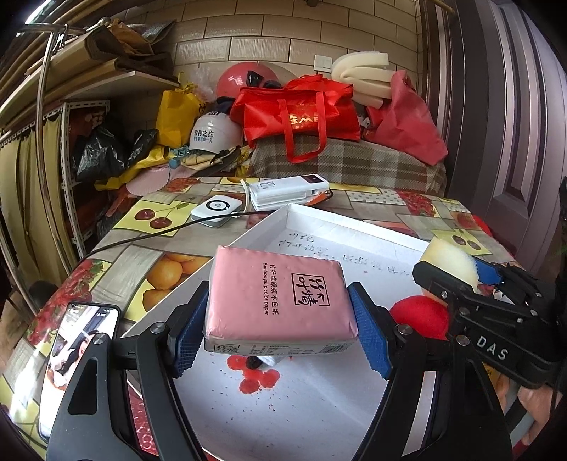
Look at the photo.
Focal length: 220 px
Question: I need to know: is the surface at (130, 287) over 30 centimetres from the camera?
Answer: no

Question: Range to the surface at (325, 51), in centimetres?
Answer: 73.6

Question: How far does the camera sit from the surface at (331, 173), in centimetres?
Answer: 68.2

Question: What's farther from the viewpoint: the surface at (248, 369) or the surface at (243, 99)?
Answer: surface at (243, 99)

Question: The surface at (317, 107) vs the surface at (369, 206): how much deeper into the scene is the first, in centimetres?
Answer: 10.3

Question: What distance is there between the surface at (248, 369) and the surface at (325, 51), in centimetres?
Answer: 113.3

